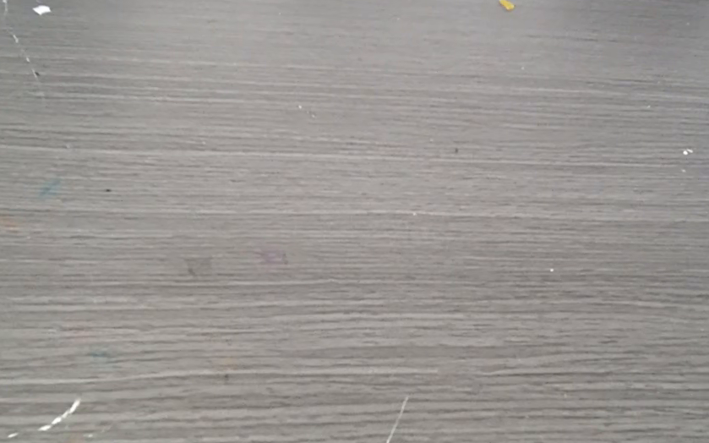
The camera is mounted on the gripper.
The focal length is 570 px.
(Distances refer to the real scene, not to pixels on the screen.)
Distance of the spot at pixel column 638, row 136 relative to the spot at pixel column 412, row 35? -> ~4.8 inches
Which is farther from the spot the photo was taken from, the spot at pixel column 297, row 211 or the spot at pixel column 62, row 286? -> The spot at pixel column 297, row 211
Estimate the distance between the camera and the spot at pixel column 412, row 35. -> ~12.3 inches
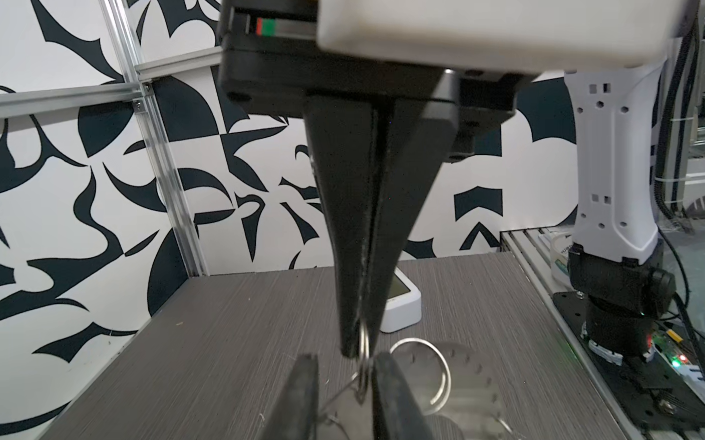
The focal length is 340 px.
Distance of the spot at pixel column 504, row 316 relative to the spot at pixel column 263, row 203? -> ~20.7 inches
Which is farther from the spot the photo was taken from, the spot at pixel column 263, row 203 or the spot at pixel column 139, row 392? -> The spot at pixel column 263, row 203
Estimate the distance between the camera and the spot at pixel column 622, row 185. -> ~13.5 inches
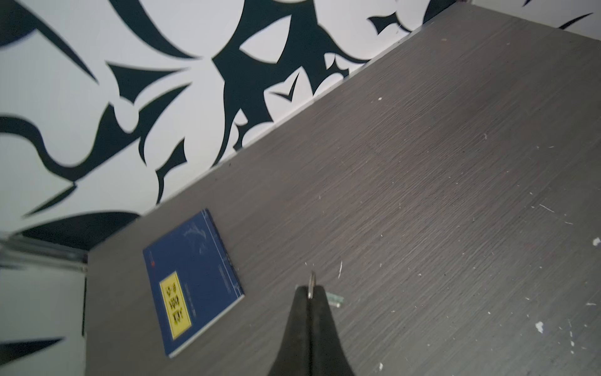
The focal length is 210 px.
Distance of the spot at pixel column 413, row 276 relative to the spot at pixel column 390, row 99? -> ~13.6 inches
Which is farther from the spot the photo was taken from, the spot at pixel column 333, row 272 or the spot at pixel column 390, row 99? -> The spot at pixel column 390, row 99
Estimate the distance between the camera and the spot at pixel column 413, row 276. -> ~11.9 inches
